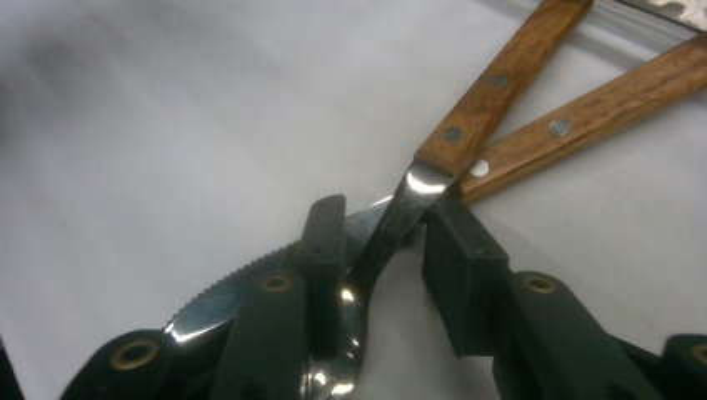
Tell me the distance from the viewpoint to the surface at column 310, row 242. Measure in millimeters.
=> 75 mm.
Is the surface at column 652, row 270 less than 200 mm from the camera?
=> Yes.
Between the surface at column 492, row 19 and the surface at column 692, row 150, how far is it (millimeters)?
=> 84 mm.
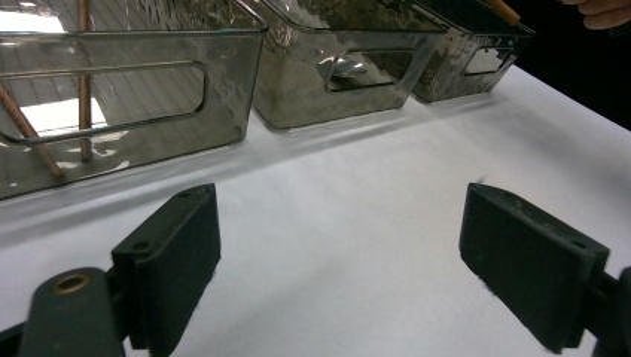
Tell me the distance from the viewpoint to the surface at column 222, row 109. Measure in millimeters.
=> 183 mm.
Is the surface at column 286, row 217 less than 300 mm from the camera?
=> Yes.
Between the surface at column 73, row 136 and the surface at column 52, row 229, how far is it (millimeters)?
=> 42 mm.
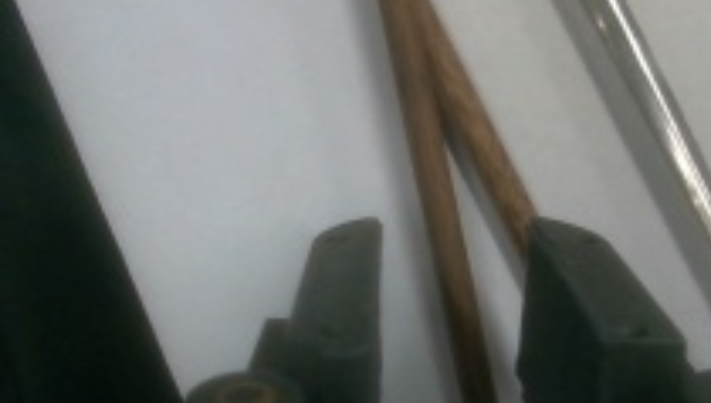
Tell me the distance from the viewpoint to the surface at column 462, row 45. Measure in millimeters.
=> 138 mm.
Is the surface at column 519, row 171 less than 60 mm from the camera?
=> No.
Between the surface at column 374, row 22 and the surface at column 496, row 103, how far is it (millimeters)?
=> 28 mm.
